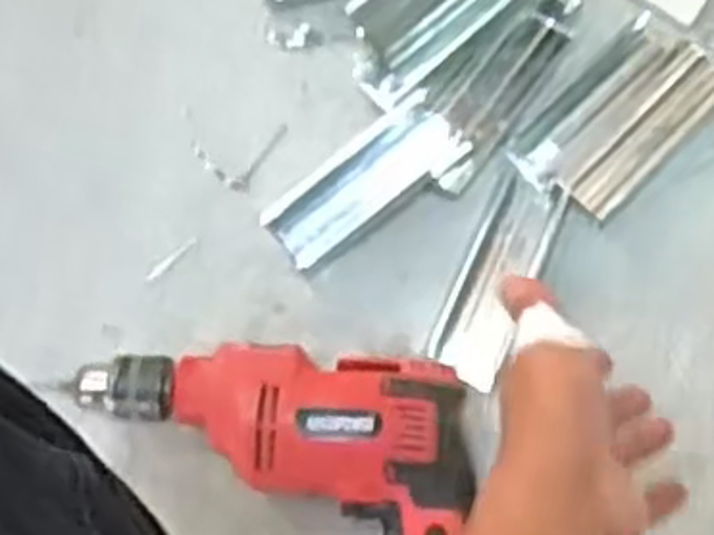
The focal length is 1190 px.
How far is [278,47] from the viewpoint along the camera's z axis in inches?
31.46

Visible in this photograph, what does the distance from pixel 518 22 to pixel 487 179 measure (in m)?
0.107

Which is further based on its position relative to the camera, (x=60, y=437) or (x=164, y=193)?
(x=164, y=193)

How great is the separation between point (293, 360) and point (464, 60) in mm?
227

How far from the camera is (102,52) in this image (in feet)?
2.661

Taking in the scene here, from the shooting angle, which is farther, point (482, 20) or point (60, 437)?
point (482, 20)

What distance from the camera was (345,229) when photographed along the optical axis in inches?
30.28

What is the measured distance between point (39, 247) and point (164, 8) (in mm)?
179

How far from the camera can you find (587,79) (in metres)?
0.783

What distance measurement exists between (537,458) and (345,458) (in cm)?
27.4

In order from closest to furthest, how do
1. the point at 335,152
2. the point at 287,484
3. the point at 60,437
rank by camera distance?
the point at 60,437 → the point at 287,484 → the point at 335,152

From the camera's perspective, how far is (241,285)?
77.4cm

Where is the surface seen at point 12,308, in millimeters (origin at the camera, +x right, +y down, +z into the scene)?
(-213, 26, 774)

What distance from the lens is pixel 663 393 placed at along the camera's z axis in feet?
2.477

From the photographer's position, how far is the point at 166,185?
791 millimetres

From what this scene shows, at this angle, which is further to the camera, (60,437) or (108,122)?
(108,122)

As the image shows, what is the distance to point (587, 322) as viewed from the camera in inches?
30.09

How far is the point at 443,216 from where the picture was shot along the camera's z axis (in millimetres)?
764

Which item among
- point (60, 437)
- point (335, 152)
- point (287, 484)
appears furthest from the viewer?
point (335, 152)

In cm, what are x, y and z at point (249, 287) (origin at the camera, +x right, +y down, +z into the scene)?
(-6.8, 1.3, 77.4)

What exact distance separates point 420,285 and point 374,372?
80 mm

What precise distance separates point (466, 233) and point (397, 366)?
0.351 feet

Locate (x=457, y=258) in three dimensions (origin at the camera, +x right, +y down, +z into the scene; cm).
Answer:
(6.5, -0.6, 76.5)
